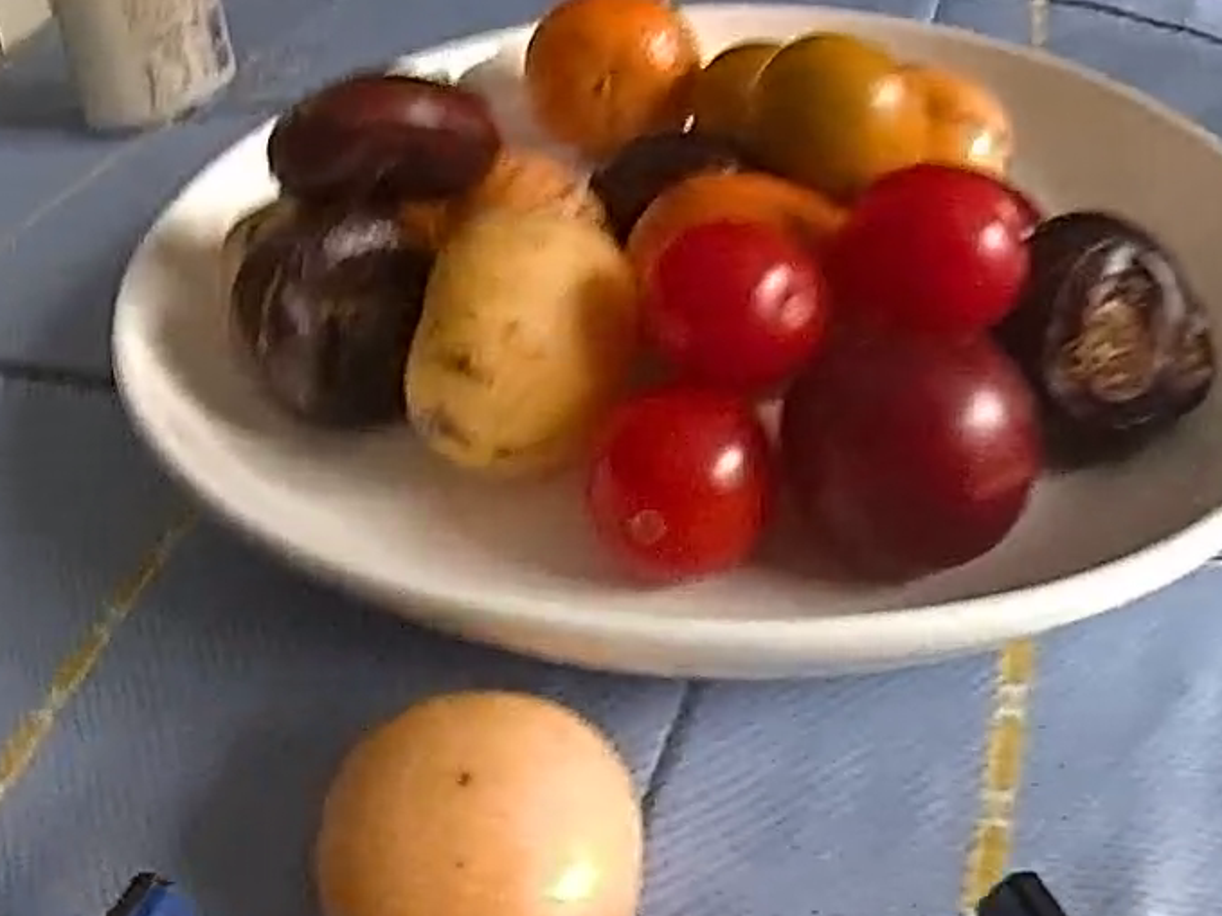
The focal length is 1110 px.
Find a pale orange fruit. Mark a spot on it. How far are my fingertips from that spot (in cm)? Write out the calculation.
Where the fingertips would meet: at (591, 904), depth ~ 12.9 cm
Pale orange fruit: at (479, 882), depth ~ 12.4 cm
Ahead = object depth - fingertip depth = 12.4 - 12.9 = -0.5 cm
Right of the fingertips ~ -1.3 cm
Down from the fingertips ~ -0.4 cm
Straight-line distance = sqrt(ahead**2 + right**2 + down**2) = sqrt((-0.5)**2 + (-1.3)**2 + (-0.4)**2) = 1.4 cm
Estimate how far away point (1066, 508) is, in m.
0.178
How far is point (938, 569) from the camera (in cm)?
16.4
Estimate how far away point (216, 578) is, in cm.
20.2
